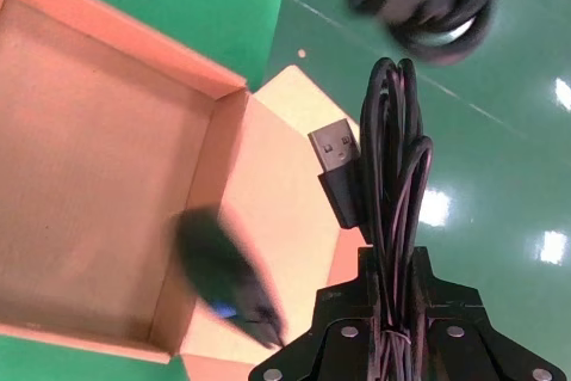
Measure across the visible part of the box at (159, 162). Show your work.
True size ≈ 23.5 cm
Endpoints: (92, 350), (199, 55)
Size in the image = √((199 - 92)² + (350 - 55)²) = 314 px
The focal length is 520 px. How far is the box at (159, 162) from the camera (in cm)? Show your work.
Distance = focal length × true size / size in the image = 520 × 23.5 / 314 = 38.9 cm
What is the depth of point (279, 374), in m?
0.104
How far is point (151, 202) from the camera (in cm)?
42.0
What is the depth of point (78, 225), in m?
0.386
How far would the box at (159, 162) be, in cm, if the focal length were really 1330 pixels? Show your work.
Distance = focal length × true size / size in the image = 1330 × 23.5 / 314 = 99.5 cm
